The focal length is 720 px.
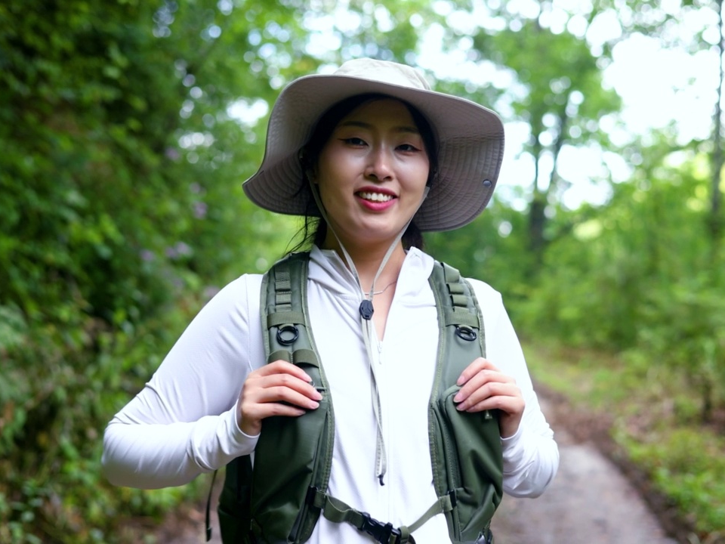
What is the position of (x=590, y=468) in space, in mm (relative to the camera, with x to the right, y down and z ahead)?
(2141, 1849, 6758)

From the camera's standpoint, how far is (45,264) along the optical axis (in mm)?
4981

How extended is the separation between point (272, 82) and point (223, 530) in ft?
20.9

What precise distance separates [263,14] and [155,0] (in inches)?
36.0

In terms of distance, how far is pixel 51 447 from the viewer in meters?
4.15

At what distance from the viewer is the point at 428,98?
5.48ft

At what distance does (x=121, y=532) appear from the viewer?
4.22 m

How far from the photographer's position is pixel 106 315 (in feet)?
18.5

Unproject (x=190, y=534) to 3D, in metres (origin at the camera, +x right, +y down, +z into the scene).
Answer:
(-1.12, 1.71, 4.67)

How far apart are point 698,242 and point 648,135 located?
20.2 ft

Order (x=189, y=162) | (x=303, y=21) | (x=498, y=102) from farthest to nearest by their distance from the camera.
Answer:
(x=498, y=102) > (x=303, y=21) > (x=189, y=162)

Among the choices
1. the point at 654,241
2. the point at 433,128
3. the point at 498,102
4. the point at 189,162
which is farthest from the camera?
the point at 498,102

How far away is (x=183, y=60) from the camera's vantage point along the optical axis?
6.15 meters

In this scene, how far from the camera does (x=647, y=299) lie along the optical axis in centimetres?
1088

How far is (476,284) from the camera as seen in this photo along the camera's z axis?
1779 millimetres

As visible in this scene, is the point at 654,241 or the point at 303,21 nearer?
the point at 303,21

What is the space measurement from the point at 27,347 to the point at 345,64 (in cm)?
330

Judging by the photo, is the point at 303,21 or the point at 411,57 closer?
the point at 303,21

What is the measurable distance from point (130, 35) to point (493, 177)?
448 centimetres

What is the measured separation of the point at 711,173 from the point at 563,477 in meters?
5.96

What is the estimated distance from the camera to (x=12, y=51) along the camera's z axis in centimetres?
441

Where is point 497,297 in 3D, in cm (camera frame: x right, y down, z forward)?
(33, 6, 177)
